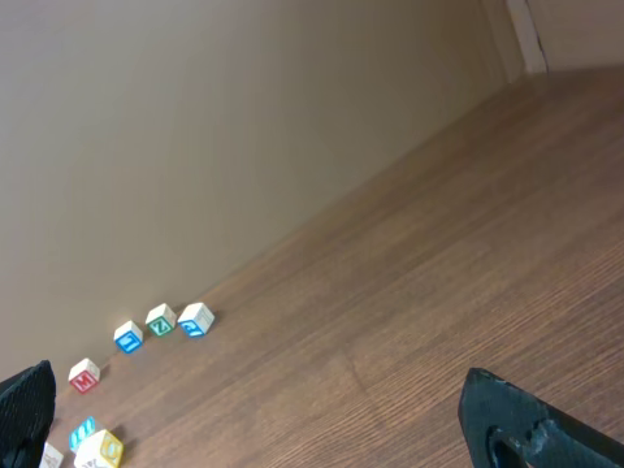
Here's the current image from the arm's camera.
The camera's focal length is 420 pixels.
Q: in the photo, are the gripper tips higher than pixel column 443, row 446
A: Yes.
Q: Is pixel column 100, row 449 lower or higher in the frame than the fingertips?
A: In the frame, pixel column 100, row 449 appears lower than the fingertips.
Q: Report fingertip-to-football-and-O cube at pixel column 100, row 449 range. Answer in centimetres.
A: 39.5 centimeters in a straight line.
